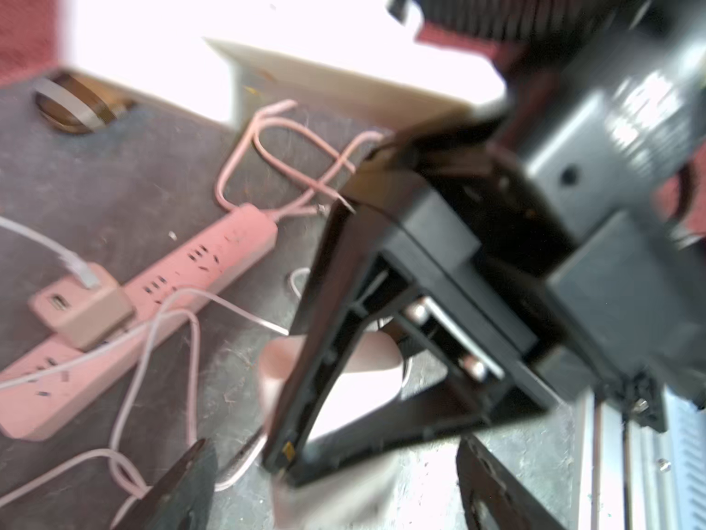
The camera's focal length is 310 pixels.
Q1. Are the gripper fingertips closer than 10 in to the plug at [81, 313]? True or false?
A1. True

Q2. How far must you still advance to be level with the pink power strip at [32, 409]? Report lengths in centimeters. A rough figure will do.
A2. About 8 cm

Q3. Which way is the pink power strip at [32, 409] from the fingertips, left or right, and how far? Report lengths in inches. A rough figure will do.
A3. Left 7 in

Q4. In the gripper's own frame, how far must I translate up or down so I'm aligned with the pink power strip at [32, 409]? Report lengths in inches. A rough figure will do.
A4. Down 3 in

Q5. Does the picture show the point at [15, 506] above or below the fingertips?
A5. Below

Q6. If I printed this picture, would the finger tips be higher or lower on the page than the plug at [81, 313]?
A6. Lower

